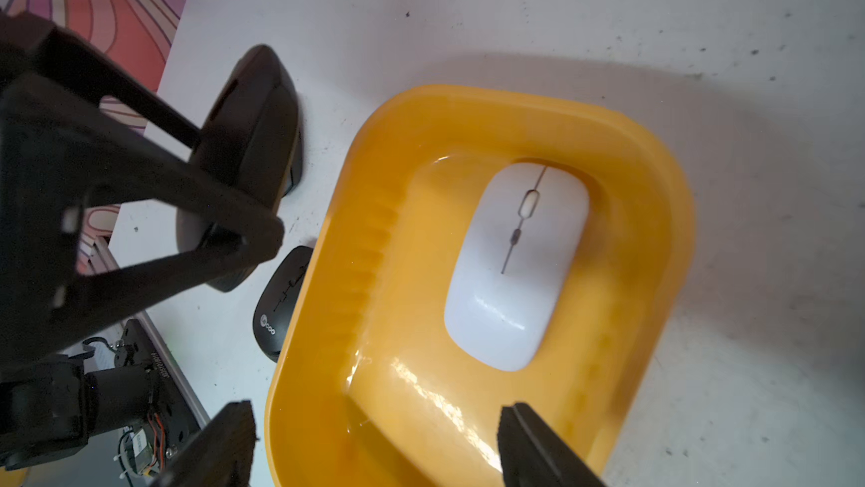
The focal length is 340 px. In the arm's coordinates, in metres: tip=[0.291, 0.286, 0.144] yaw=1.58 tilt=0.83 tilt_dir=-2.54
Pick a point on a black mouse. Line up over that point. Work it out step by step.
Black mouse: pixel (277, 302)
Where the gripper would land: (491, 364)
Error right in the image ≈ -0.170 m
Error up in the image ≈ 0.032 m
Image right, in the arm's axes = (cos(yaw), sin(yaw)) = (cos(1.58), sin(1.58)) = (-0.009, 1.000)
Image up, in the arm's axes = (-sin(yaw), cos(yaw)) = (-1.000, -0.009)
Move = error right × image right + error up × image up = -0.170 × (-0.009, 1.000) + 0.032 × (-1.000, -0.009) = (-0.030, -0.170) m
Goal = tip + move = (0.291, 0.286) + (-0.030, -0.170) = (0.261, 0.116) m
Distance to move = √((-0.030)² + (-0.170)²) = 0.173 m
Lined up before the move (within 0.02 m)? 0.173 ≥ 0.02, so no
